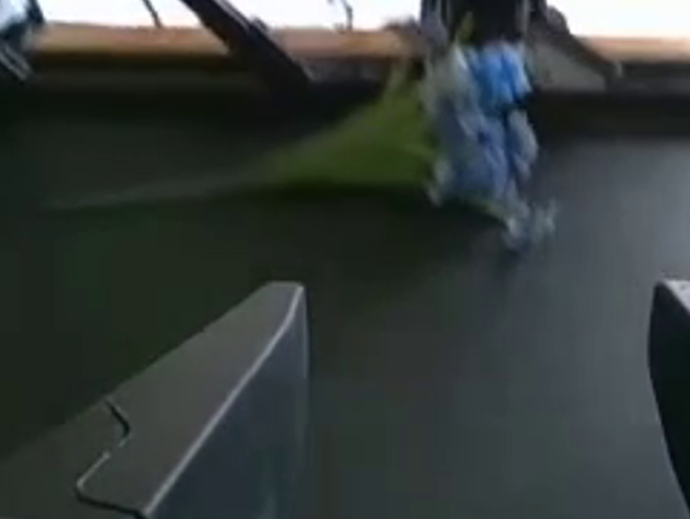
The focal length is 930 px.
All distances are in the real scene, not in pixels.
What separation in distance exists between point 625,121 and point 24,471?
613 mm

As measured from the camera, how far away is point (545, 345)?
1.417 feet

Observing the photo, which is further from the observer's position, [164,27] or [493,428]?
[164,27]

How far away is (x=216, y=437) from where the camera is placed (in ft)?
0.24

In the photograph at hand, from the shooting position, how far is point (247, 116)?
0.64 m

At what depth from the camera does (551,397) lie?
0.40 m

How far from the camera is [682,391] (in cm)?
9.5

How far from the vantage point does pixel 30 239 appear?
50.8 cm

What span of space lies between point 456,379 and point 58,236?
23.2cm

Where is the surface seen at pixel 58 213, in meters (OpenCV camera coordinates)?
(-0.158, -0.027, 0.528)

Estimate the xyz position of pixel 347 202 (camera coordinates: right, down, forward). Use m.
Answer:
(0.003, -0.034, 0.540)

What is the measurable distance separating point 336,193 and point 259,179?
0.155 feet

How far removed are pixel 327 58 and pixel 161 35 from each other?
0.14m

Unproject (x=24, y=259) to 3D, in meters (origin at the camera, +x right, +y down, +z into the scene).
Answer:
(-0.163, -0.001, 0.490)

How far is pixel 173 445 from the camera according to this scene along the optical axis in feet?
0.23

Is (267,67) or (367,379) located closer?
(367,379)

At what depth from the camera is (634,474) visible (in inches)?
14.42

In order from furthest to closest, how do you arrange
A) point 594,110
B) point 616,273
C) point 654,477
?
point 594,110 > point 616,273 > point 654,477

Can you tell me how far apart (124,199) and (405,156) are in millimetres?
163

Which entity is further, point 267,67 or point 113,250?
point 267,67

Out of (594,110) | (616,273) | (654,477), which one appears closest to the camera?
(654,477)

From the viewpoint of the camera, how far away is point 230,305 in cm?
45.9

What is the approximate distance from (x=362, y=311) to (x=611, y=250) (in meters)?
0.14
